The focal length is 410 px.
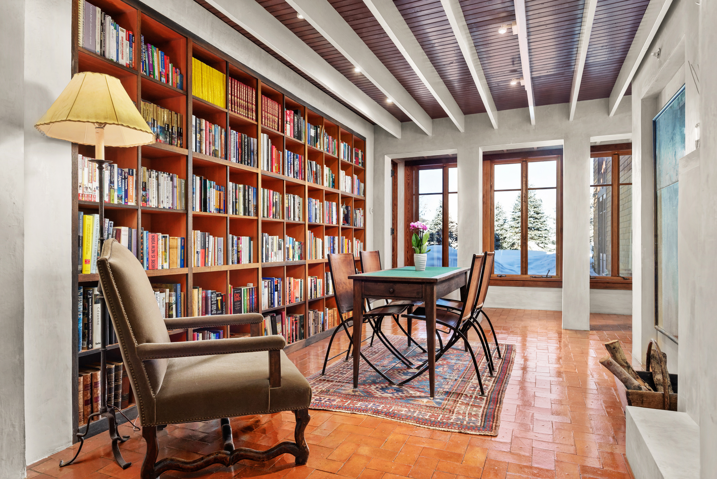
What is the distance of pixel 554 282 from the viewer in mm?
7184

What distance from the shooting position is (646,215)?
13.0 feet

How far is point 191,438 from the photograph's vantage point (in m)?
2.38

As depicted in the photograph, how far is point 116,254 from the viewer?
191 centimetres

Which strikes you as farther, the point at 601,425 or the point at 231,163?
the point at 231,163

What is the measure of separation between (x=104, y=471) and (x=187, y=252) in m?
1.54

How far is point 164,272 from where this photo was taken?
9.62 ft

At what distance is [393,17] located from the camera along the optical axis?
3.41m

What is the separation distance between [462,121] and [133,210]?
5.03 metres

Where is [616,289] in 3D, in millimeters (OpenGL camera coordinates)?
(4306, -835, -6906)

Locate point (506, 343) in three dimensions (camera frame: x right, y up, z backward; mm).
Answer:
(1670, -1172, -4664)

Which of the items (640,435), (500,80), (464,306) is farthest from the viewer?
(500,80)

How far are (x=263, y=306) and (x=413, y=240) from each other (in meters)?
1.60

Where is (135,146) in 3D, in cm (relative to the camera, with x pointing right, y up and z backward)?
(-150, 62, -278)

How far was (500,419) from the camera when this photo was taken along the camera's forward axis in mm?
2643

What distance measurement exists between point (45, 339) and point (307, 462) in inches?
59.9

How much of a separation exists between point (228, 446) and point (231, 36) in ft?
10.7

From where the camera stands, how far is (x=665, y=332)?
136 inches

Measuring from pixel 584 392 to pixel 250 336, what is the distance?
2521 millimetres

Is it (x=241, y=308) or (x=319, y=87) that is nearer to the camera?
(x=241, y=308)

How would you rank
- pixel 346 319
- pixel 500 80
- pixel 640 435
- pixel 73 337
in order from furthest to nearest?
1. pixel 500 80
2. pixel 346 319
3. pixel 73 337
4. pixel 640 435

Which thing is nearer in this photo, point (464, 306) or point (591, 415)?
point (591, 415)

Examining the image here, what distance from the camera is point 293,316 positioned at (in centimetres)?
456
